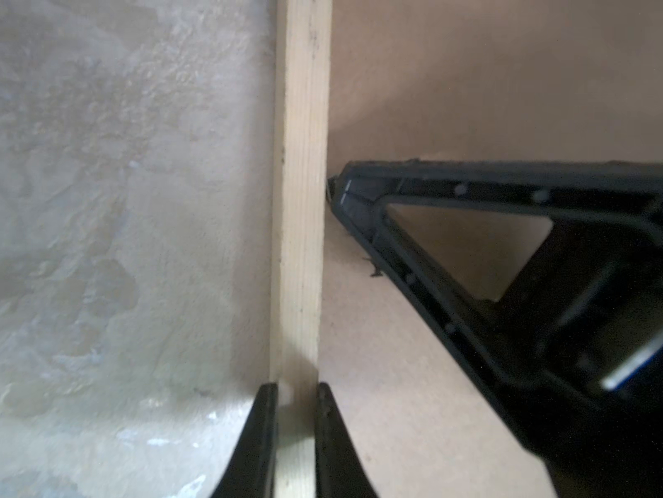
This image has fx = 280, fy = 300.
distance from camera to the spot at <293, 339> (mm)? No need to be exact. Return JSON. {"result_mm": 88}
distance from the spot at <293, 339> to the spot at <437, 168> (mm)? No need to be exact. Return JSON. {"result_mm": 62}
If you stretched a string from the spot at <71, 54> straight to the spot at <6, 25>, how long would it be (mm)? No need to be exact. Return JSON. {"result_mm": 18}
